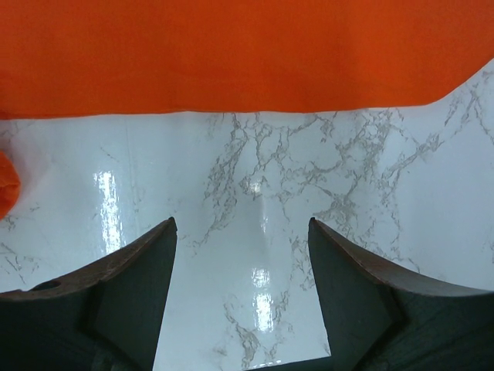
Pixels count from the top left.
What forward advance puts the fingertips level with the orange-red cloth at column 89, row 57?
Approx. 10.9 cm.

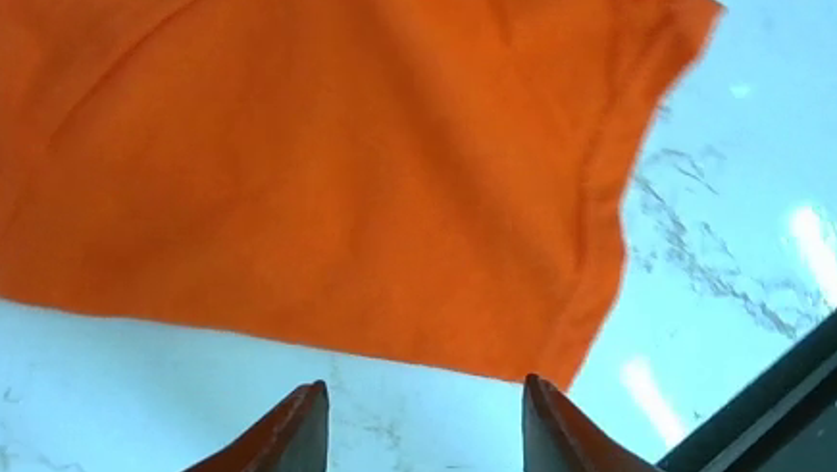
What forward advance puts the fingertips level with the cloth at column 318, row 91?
Approx. 11.2 cm.

